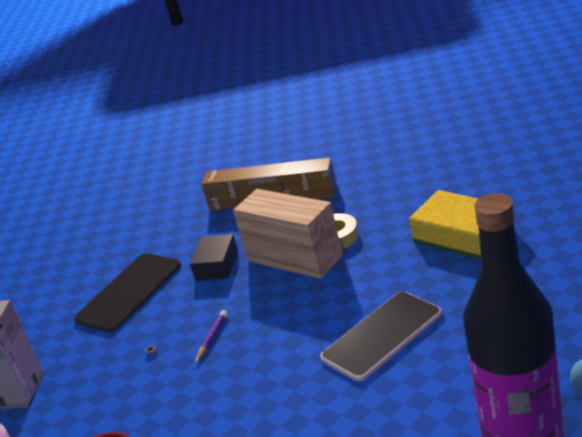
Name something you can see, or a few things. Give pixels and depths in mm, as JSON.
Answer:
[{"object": "block", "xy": [288, 232], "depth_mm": 1248}]

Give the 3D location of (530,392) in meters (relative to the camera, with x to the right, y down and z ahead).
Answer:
(0.207, 0.150, 0.841)

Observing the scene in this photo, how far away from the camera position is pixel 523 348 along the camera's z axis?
813mm

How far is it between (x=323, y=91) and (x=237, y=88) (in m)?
0.182

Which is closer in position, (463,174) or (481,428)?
(481,428)

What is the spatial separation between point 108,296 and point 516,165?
23.64 inches

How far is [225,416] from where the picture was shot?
1086mm

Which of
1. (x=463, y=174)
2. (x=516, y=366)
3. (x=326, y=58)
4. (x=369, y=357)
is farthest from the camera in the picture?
(x=326, y=58)

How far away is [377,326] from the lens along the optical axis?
114.6 centimetres

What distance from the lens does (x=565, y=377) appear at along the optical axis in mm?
1023

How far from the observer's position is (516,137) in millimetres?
1453

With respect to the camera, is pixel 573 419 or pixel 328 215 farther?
pixel 328 215

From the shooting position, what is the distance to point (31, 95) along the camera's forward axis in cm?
202.3

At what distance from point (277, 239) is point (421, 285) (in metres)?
0.197

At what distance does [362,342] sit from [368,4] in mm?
1088

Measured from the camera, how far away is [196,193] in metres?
1.523

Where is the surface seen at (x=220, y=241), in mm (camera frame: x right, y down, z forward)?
(-97, 32, 1336)

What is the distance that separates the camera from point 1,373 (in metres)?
1.147
